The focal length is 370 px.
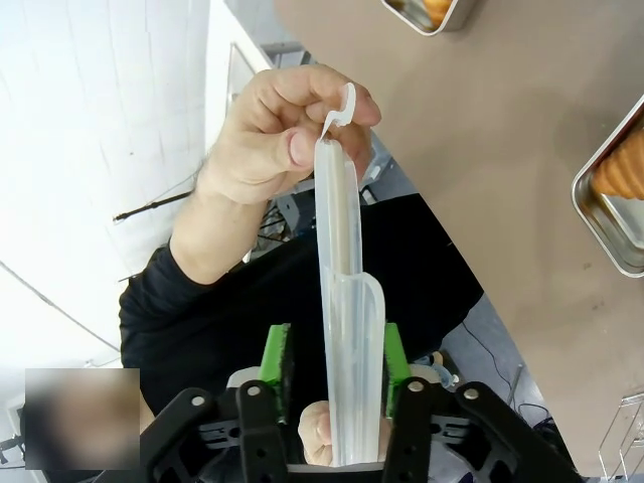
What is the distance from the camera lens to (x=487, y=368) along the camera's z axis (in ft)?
6.100

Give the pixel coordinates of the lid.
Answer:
[347,303]

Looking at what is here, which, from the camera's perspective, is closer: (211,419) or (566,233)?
(211,419)

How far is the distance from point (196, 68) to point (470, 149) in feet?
6.568

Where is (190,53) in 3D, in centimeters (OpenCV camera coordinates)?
(-75.7, -110.5, 183.2)

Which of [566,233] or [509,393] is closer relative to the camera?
[566,233]

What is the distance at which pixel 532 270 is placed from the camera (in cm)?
44.5

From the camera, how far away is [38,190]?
192.2 cm

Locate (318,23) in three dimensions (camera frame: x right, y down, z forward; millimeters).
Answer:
(-5, -439, 638)

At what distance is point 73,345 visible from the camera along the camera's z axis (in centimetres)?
409.7

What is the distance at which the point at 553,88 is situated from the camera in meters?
0.327

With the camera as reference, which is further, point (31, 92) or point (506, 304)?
point (31, 92)

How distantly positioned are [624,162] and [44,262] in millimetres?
3481

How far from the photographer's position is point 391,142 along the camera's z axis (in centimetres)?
60.6

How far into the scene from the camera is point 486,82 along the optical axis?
0.403 meters

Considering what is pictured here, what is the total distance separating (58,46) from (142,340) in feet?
5.504

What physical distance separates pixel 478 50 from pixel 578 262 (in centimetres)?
29.6

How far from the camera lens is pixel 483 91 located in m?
0.414
